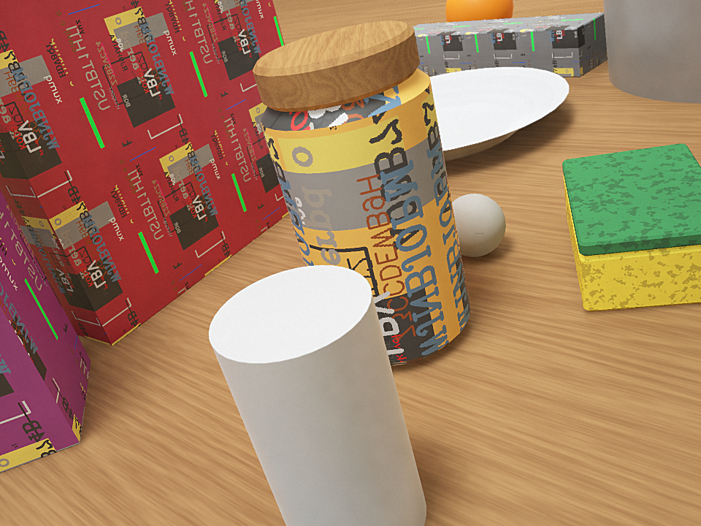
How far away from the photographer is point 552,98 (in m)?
0.457

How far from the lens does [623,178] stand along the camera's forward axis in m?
0.293

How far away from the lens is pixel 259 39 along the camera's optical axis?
1.295 ft

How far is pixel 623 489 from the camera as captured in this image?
0.639 ft

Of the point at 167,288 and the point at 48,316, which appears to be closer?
the point at 48,316

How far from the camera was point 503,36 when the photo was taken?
57.0 centimetres

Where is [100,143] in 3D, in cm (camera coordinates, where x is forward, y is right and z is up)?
(31.8, -12.1, 5.8)

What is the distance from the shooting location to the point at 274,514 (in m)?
0.217

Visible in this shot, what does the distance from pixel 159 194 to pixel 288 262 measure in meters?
0.079

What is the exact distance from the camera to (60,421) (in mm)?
266

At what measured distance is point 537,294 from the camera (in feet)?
0.951

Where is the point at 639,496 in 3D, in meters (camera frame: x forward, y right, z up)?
(0.191, 0.084, -0.068)

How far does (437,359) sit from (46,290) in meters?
0.178

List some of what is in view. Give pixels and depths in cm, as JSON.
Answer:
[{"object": "cylinder", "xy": [320, 398], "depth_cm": 15.9}, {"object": "box", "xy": [514, 44], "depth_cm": 56.6}]

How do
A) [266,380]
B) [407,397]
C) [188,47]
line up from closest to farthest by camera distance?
1. [266,380]
2. [407,397]
3. [188,47]

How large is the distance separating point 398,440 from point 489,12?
604 mm

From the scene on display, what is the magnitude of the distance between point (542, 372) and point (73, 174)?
0.227 metres

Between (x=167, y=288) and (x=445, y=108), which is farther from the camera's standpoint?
(x=445, y=108)
